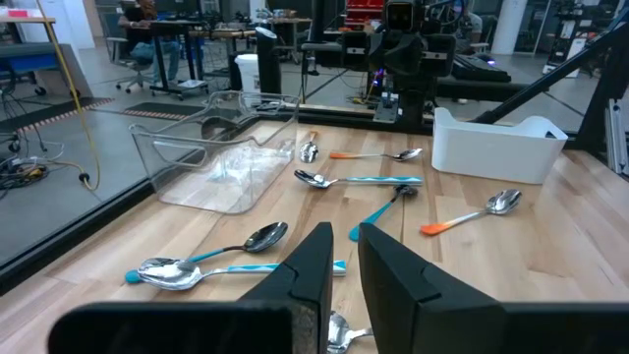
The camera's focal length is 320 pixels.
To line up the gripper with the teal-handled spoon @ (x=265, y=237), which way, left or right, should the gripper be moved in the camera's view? left
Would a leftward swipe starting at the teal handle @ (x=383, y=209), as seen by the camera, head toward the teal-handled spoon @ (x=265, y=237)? yes
